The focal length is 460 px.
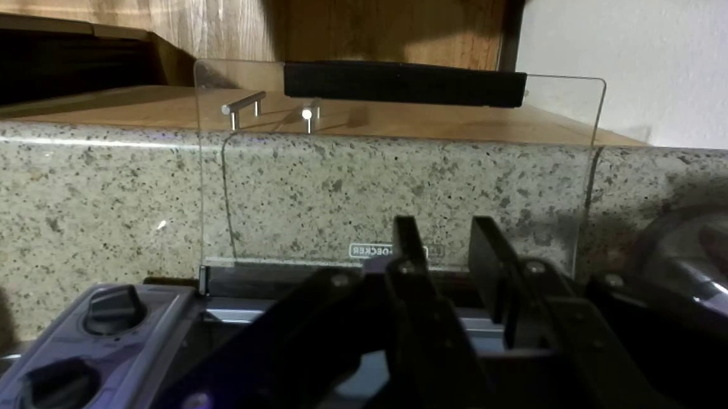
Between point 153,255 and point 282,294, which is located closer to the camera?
point 282,294

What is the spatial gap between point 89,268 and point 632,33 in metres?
0.702

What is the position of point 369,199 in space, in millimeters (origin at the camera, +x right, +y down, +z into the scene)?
(4, -4, 368)

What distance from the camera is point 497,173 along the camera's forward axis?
363 millimetres

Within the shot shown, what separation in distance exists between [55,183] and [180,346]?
0.581 feet

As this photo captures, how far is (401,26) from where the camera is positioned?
114.9cm

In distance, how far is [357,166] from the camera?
35.9cm

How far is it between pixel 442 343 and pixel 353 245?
0.953ft

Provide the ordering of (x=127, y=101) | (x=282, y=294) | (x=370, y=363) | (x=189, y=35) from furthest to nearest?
(x=189, y=35) > (x=127, y=101) > (x=282, y=294) > (x=370, y=363)

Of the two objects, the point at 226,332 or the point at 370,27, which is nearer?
the point at 226,332

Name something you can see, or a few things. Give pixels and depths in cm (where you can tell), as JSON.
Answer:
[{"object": "glass door", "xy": [393, 180]}, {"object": "counter", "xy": [77, 190], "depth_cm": 36.1}]

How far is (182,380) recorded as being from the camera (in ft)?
0.284

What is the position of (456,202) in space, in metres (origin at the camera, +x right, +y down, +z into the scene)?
(0.074, -0.001, 0.370)

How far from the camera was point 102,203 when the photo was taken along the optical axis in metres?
0.365

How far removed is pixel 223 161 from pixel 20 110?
45.8 centimetres

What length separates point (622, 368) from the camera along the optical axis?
3.24 inches

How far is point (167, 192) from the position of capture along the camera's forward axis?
0.363m

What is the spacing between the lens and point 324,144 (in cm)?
35.6
